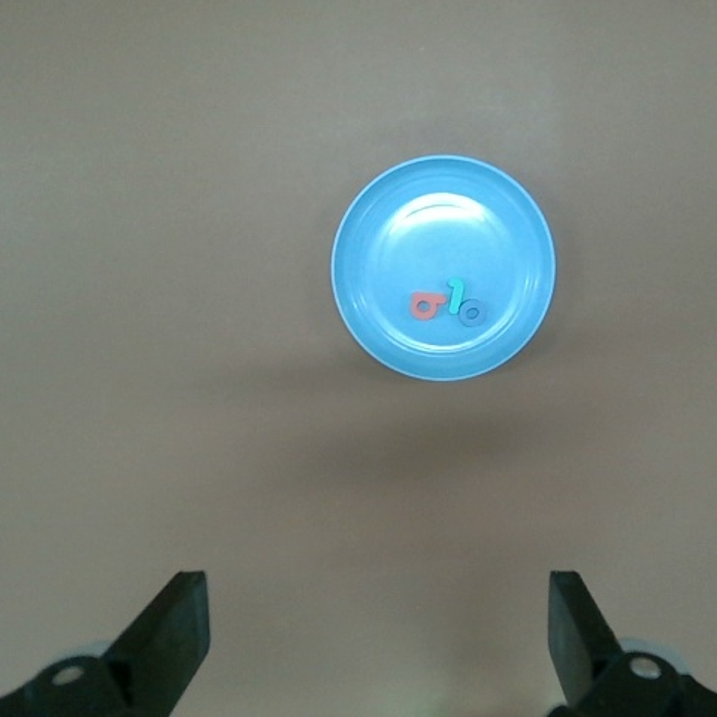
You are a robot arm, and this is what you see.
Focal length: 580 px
Compute the lateral displacement of the blue plate at (442, 224) from the center of the fingertips.
A: 3 cm right B: 3 cm left
A
Tool tip moves 50 cm along its heading. Still short of the blue plate at (442, 224) afterwards?
A: No B: Yes
A
